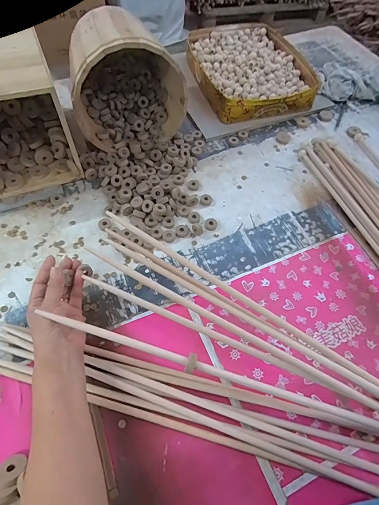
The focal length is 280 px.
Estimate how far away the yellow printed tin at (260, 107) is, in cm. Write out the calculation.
Edge pixels: (192, 74), (316, 74)
Physical size ~ 35.8 cm
Size in the image = 316 - 192 = 124 px
Depth = focal length * physical size / size in the image = 280 * 35.8 / 124 = 80.8 cm
